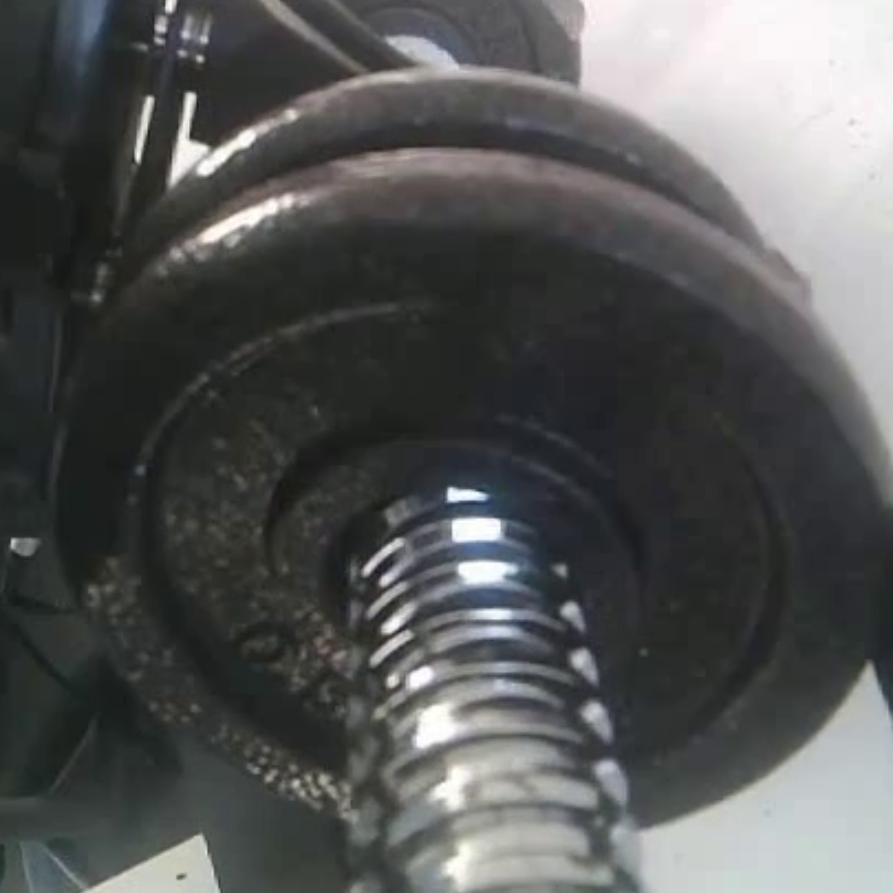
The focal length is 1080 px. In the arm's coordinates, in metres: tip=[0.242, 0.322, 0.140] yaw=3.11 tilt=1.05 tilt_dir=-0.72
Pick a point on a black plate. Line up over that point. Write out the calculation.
Black plate: at (583, 437)
Going straight down, the gripper lands at: (399, 652)
Error right in the image: about 0.035 m
Error up in the image: about 0.019 m
Image right, in the arm's axes = (cos(yaw), sin(yaw)) = (cos(3.11), sin(3.11)) = (-1.000, 0.032)
Image up, in the arm's axes = (-sin(yaw), cos(yaw)) = (-0.032, -1.000)
Move = error right * image right + error up * image up = 0.035 * (-1.000, 0.032) + 0.019 * (-0.032, -1.000) = (-0.036, -0.018) m
New position = tip + move = (0.242, 0.322) + (-0.036, -0.018) = (0.206, 0.304) m
Distance to move = sqrt((-0.036)^2 + (-0.018)^2) = 0.040 m
Lined up before the move (within 0.02 m)? 0.040 >= 0.02, so no
